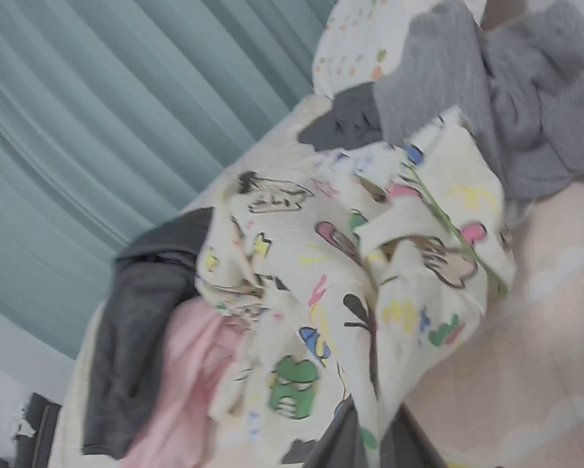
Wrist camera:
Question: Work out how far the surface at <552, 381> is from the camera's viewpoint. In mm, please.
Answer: 89 mm.

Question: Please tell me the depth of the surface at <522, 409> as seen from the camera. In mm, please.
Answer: 93 mm.

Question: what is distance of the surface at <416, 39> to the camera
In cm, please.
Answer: 19.7 cm.

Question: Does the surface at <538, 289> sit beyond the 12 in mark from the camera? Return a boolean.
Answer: False

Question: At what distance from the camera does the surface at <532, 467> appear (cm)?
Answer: 7.1 cm.

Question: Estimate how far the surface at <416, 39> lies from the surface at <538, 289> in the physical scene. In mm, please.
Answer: 228 mm.

